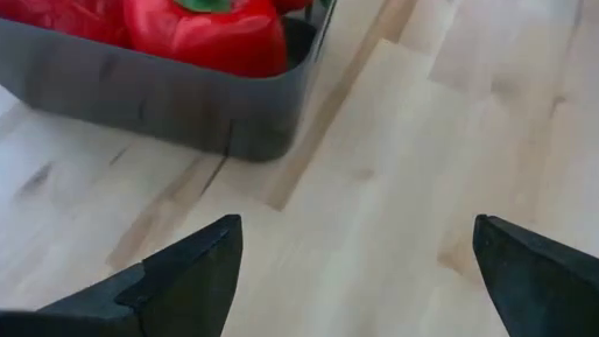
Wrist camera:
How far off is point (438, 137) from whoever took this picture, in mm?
240 millimetres
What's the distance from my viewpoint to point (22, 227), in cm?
20.4 centimetres
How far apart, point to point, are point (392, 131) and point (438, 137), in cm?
3.1 centimetres
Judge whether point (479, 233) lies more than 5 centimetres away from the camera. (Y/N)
Y
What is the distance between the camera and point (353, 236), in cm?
20.7 centimetres
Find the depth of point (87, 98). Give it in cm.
20.5 centimetres
